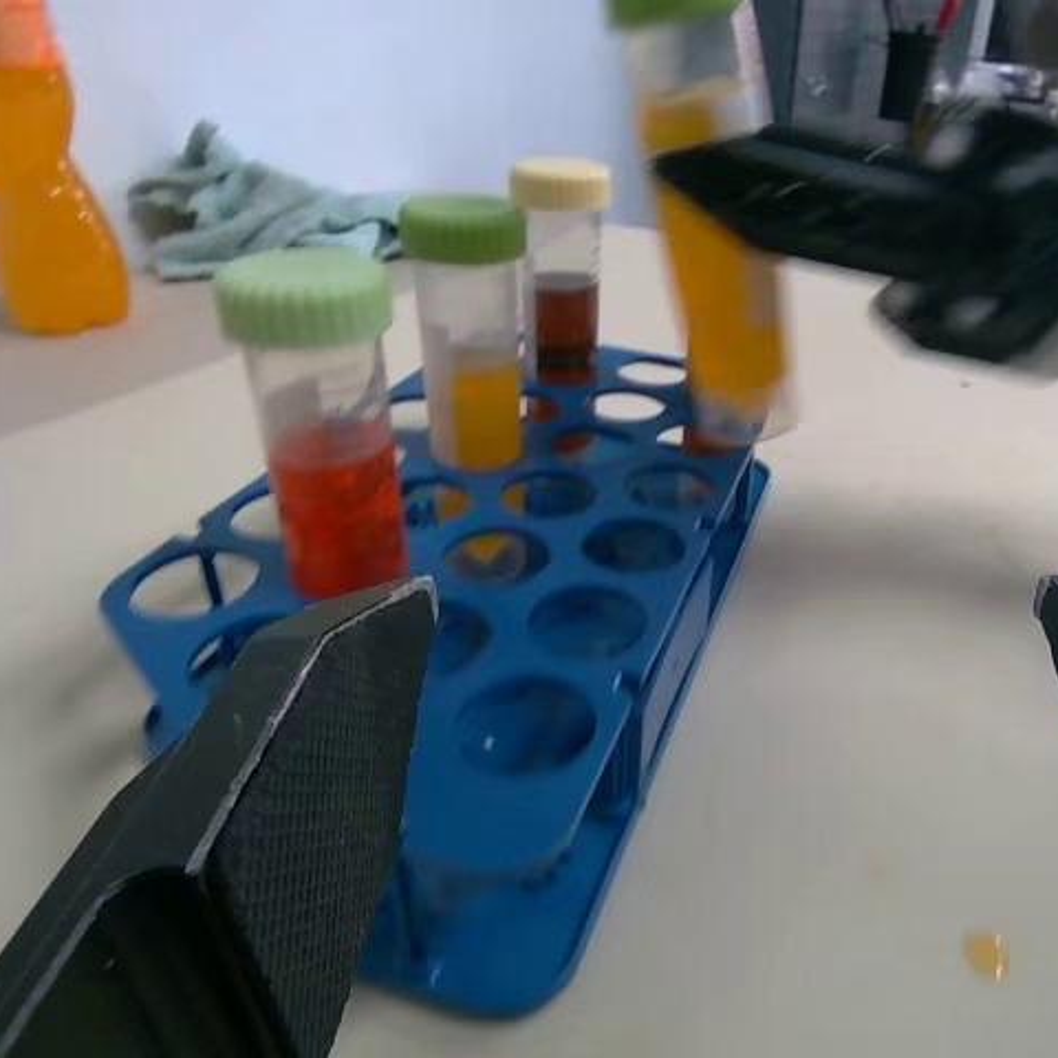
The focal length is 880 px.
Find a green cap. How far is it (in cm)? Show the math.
Location: (316, 296)
Endpoints: (217, 297), (391, 297)
Size in pixels = 391 - 217 = 174 px
True size ≈ 3.3 cm
Depth = focal length · true size / size in pixels = 880 · 3.3 / 174 = 16.7 cm
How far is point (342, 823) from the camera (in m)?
0.073
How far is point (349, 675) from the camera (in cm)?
7.6
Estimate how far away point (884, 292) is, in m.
0.240
